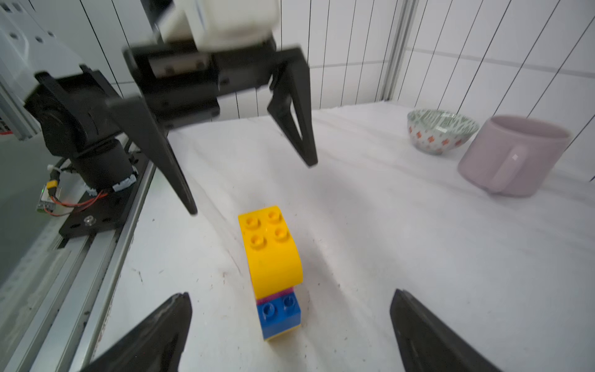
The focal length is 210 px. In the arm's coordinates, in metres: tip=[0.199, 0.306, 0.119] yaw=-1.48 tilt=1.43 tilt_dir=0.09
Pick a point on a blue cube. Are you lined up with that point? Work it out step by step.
Blue cube: at (279, 316)
Spot straight below the gripper: below the image
Error right in the image ≈ -0.006 m
Error up in the image ≈ 0.028 m
Image right, in the arm's axes = (cos(yaw), sin(yaw)) = (cos(-1.48), sin(-1.48)) = (0.091, -0.996)
Image up, in the arm's axes = (-sin(yaw), cos(yaw)) = (0.996, 0.091)
Move = error right × image right + error up × image up = -0.006 × (0.091, -0.996) + 0.028 × (0.996, 0.091) = (0.027, 0.009) m
New position = tip + move = (0.199, 0.306) + (0.027, 0.009) = (0.226, 0.315) m
Distance to move = √(0.027² + 0.009²) = 0.028 m
Lined up (within 0.02 m)? 0.028 ≥ 0.02, so no
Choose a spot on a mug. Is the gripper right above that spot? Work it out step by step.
Mug: at (512, 154)
Spot straight below the gripper: below the image
Error right in the image ≈ 0.291 m
Error up in the image ≈ 0.199 m
Image right, in the arm's axes = (cos(yaw), sin(yaw)) = (cos(-1.48), sin(-1.48)) = (0.091, -0.996)
Image up, in the arm's axes = (-sin(yaw), cos(yaw)) = (0.996, 0.091)
Move = error right × image right + error up × image up = 0.291 × (0.091, -0.996) + 0.199 × (0.996, 0.091) = (0.225, -0.272) m
New position = tip + move = (0.199, 0.306) + (0.225, -0.272) = (0.424, 0.034) m
Distance to move = √(0.225² + (-0.272)²) = 0.353 m
Lined up (within 0.02 m)? 0.353 ≥ 0.02, so no
